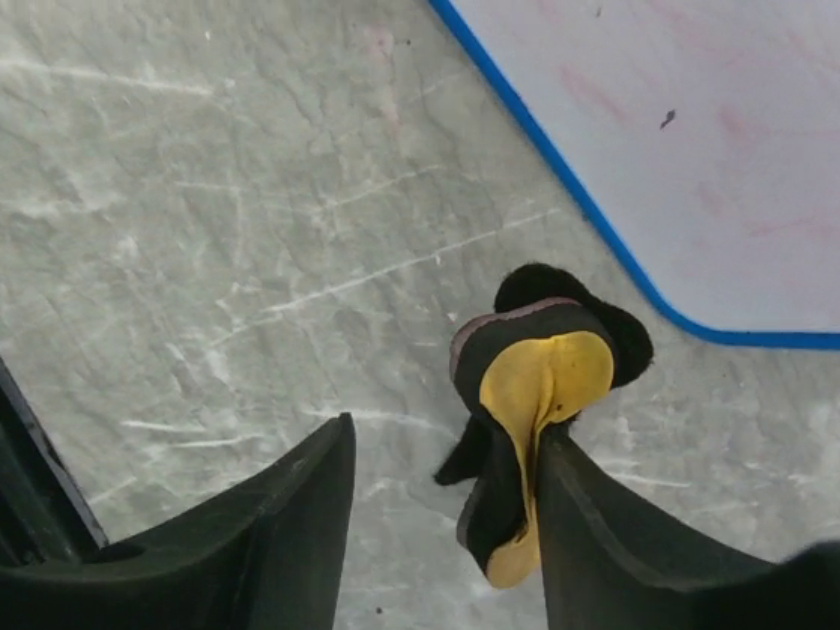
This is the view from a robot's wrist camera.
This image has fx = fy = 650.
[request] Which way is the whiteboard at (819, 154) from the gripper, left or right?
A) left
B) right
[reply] B
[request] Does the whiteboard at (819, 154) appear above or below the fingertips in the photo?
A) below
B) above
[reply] B
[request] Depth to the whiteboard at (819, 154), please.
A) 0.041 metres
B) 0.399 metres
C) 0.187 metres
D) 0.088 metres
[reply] C
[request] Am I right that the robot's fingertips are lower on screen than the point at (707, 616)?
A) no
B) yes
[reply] A
